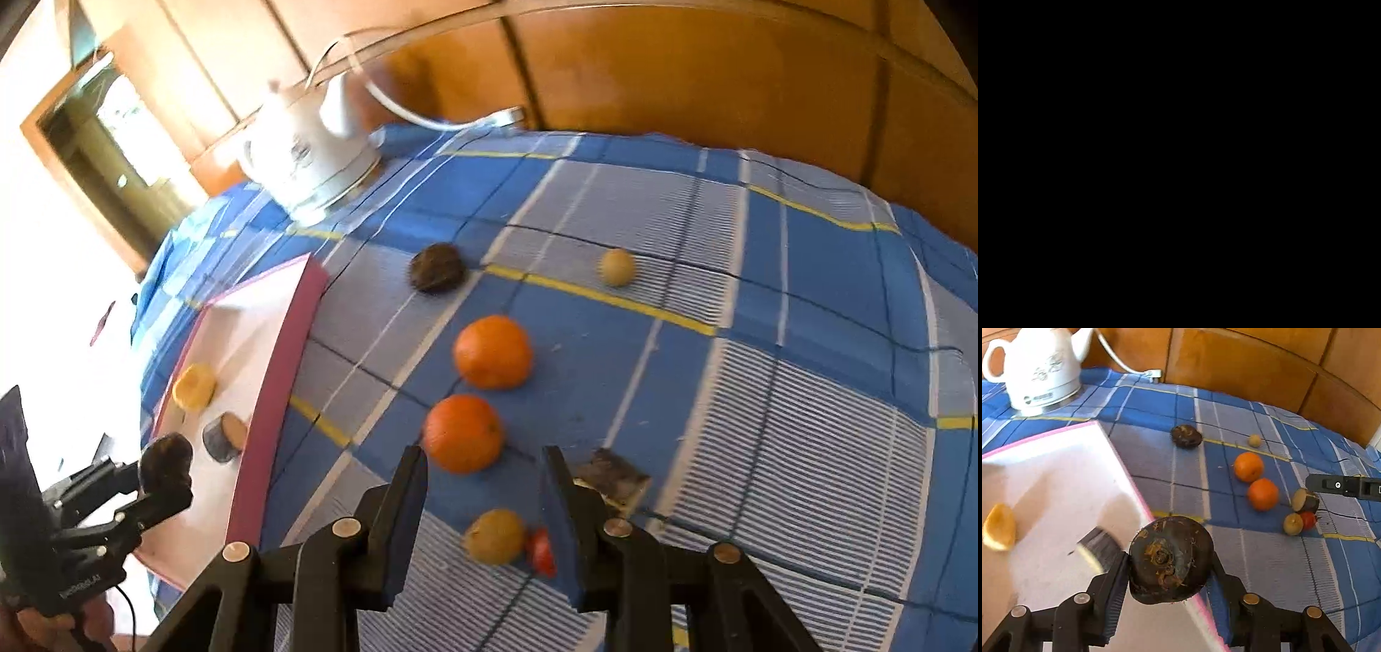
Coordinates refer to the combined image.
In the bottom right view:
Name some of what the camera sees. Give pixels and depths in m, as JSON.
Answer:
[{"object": "white ceramic electric kettle", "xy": [1039, 363], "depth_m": 0.248}]

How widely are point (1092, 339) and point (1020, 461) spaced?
0.36 meters

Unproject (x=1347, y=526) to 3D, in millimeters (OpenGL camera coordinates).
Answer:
(277, -55, -278)

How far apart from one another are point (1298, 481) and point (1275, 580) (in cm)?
19.1

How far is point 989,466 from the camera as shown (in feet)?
0.64

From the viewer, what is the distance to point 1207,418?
0.38 metres

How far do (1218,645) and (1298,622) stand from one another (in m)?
0.09

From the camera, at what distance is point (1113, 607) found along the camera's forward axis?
76 mm

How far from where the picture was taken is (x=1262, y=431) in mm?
398

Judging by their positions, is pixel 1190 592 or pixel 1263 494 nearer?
pixel 1190 592

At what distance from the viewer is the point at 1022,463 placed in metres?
0.22

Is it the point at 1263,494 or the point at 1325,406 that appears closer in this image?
the point at 1263,494

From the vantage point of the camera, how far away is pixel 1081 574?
0.517 feet

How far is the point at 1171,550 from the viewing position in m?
0.10

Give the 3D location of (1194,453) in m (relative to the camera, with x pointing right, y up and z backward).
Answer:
(0.018, 0.050, -0.302)

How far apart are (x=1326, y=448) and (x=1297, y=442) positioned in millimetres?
94

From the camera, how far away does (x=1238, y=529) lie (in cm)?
23.0

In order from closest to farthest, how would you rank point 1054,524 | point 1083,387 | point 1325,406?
point 1054,524, point 1083,387, point 1325,406
